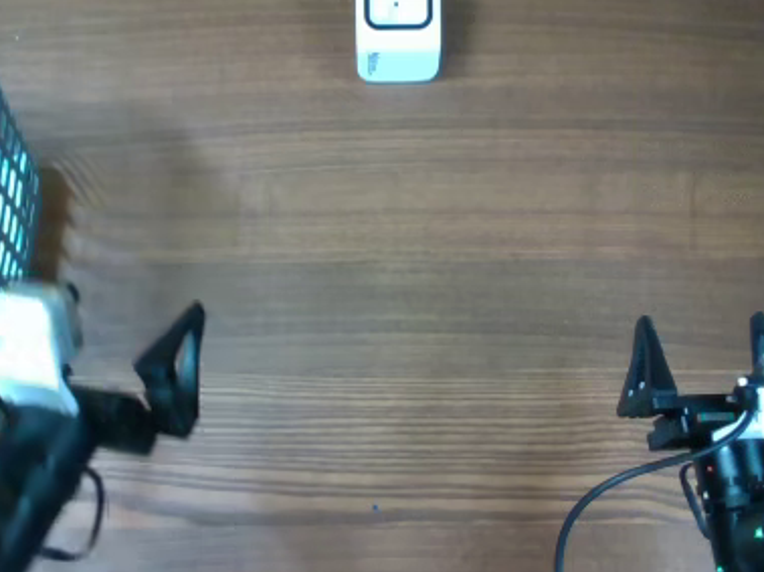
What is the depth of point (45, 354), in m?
0.568
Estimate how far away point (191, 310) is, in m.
0.604
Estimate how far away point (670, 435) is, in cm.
69.3
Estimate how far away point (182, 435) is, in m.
0.593
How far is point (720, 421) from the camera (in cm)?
67.7
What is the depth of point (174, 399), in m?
0.565
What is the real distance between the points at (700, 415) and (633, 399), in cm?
6.0
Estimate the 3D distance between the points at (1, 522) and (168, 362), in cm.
13.0
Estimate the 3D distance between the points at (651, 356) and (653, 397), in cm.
3.7
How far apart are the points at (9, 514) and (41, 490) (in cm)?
4.1
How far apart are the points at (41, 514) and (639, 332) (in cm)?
46.4
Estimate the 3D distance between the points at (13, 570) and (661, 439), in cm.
46.7
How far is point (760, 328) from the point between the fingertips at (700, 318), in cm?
4.9
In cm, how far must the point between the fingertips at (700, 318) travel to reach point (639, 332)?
5.3
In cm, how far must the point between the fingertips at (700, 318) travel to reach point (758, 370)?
6.6
